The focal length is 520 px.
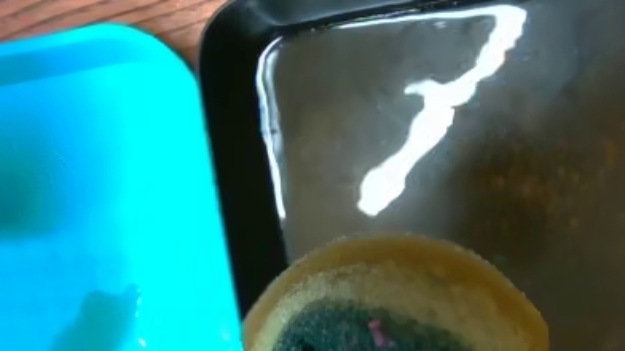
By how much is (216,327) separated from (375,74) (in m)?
0.140

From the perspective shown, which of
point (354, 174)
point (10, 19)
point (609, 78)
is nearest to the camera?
point (609, 78)

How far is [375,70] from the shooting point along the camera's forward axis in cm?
21.4

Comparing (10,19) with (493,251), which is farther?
(10,19)

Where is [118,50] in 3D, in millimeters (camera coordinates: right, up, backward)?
(-84, 54, -243)

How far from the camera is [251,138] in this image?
0.225 m

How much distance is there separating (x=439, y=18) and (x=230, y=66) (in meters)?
0.084

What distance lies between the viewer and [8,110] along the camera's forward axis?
274 millimetres

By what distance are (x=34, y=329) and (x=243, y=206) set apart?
15.6 cm

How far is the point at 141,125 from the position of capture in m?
0.251

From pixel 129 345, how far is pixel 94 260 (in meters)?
0.046

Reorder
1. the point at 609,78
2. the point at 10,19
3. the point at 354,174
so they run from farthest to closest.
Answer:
the point at 10,19
the point at 354,174
the point at 609,78

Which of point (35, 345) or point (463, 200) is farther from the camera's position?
point (35, 345)

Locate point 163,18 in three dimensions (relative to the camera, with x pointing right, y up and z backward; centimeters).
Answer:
(-6.5, 6.9, -24.5)

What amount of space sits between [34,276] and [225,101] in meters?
0.154

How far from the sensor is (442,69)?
205mm

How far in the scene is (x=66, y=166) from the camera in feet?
0.877

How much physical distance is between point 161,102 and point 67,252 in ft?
0.309

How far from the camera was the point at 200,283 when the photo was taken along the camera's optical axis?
0.250 meters

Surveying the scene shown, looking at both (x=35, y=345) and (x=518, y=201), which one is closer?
(x=518, y=201)

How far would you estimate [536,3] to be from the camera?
191 mm

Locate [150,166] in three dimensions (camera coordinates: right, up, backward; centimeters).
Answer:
(-7.4, 0.3, -25.2)

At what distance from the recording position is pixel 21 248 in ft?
0.925
